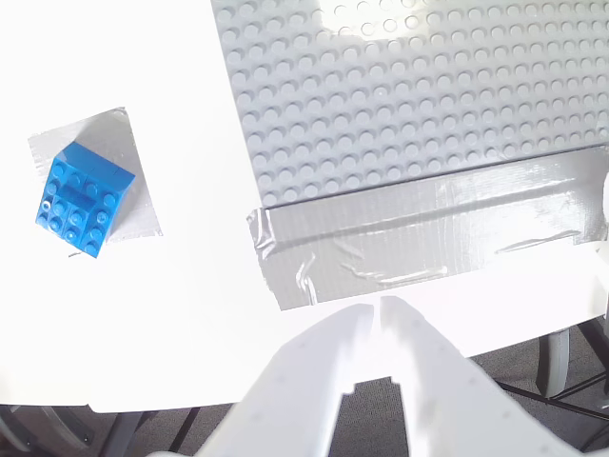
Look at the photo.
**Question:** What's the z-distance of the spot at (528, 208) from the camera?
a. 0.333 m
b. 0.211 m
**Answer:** b

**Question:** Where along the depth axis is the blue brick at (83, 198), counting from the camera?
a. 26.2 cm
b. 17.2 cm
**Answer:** b

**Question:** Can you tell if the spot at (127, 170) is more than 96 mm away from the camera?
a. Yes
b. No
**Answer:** a

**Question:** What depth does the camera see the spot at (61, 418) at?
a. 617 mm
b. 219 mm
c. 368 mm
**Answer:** c

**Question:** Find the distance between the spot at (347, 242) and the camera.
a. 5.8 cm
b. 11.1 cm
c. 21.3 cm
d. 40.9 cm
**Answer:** c

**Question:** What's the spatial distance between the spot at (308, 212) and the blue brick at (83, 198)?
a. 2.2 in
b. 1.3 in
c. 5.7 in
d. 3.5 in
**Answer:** d

